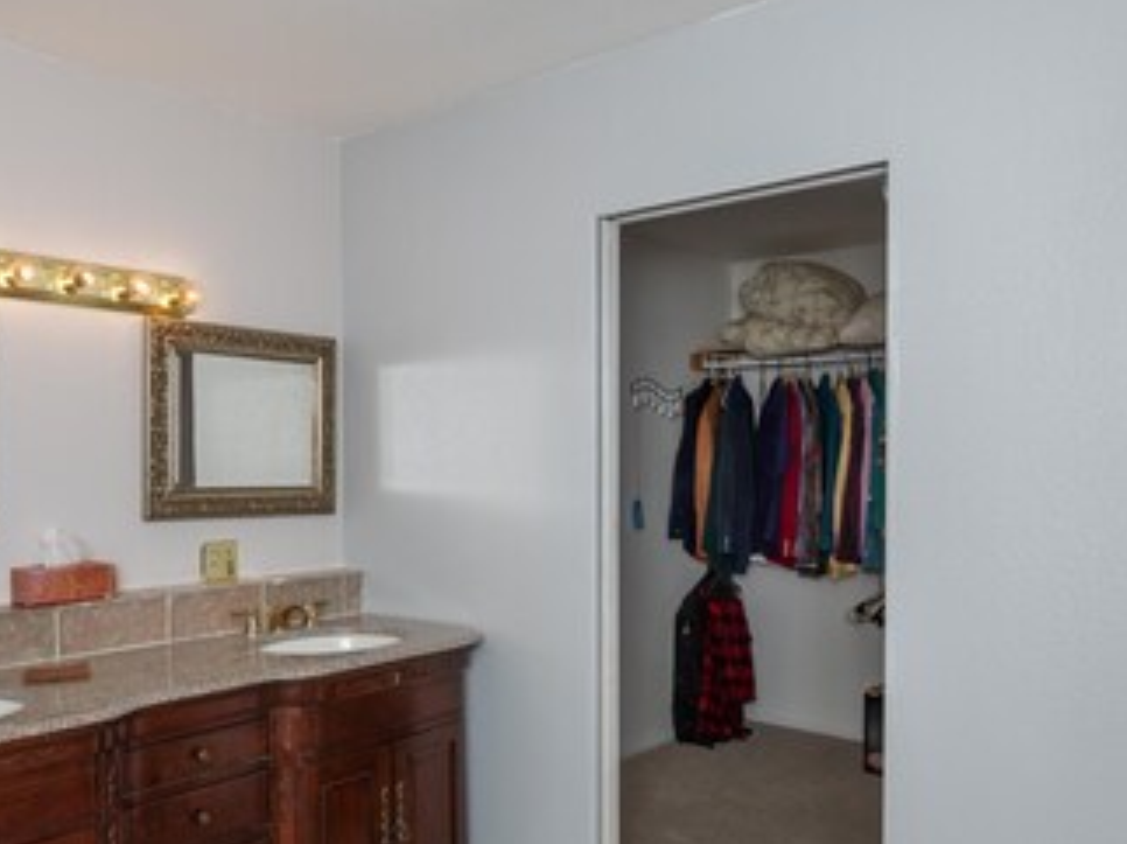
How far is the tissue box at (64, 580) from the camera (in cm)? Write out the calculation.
Opposite edges: (9, 587), (118, 579)
Real size ≈ 27.7 cm
Size in the image = √((118 - 9)² + (587 - 579)²) = 109 px
Focal length ≈ 1000 px
Distance from the camera = focal length × real size / size in the image = 1000 × 27.7 / 109 = 254.1 cm
